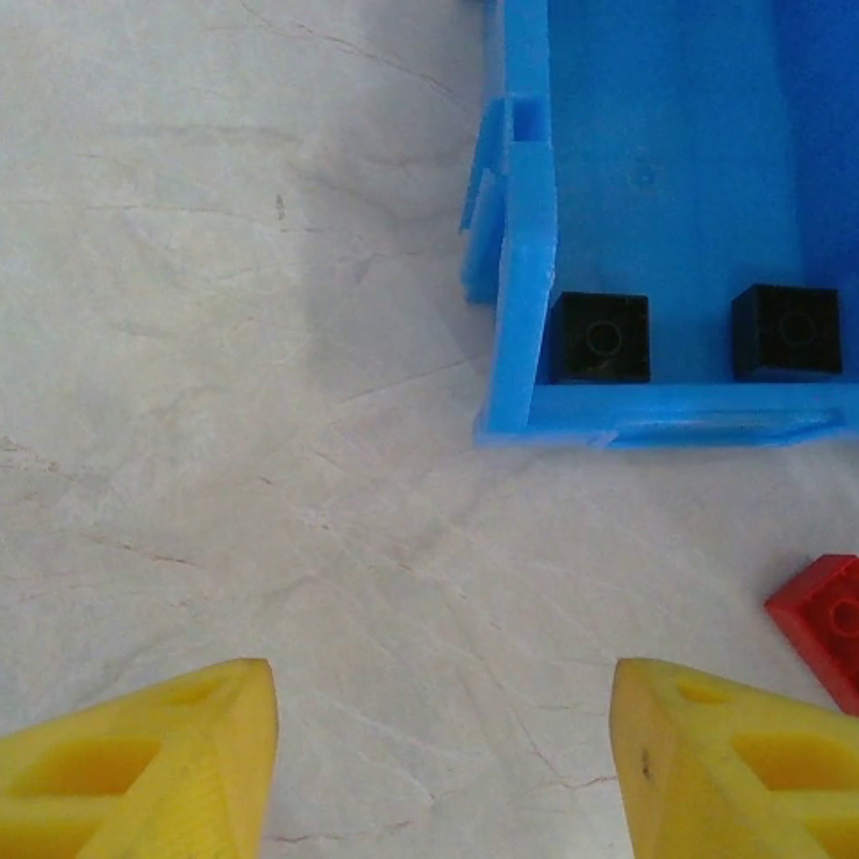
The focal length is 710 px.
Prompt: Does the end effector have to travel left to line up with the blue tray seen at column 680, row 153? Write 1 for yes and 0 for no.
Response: 0

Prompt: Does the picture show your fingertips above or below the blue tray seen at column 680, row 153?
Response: below

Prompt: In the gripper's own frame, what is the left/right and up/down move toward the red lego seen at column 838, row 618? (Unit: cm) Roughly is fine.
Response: 14 to the right and 9 down

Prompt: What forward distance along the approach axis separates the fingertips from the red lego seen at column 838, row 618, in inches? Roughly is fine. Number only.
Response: 5

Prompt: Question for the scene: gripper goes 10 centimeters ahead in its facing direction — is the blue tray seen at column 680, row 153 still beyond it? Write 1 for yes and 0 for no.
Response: 1

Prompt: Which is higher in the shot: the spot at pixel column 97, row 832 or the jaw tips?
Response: the jaw tips

